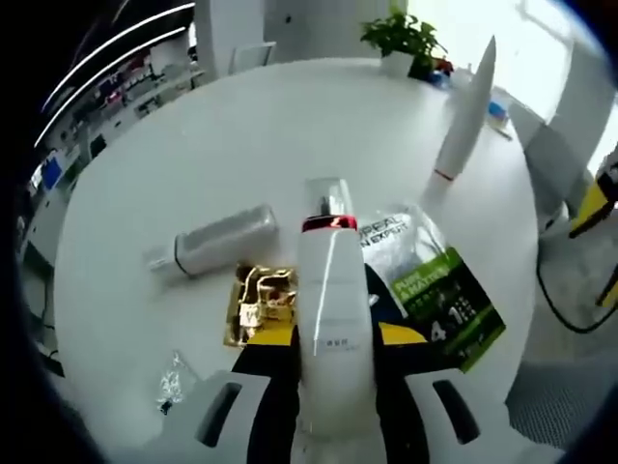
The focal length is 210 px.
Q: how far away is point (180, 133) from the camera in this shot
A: 28.7 cm from the camera.
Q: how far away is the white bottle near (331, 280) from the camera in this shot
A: 10.7 cm from the camera.
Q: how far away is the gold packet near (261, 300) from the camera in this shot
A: 13.3 cm from the camera.
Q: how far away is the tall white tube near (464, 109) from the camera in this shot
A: 11.6 cm from the camera.
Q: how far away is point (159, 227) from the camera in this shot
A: 16.4 cm from the camera.
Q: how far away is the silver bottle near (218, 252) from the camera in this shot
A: 13.1 cm from the camera.
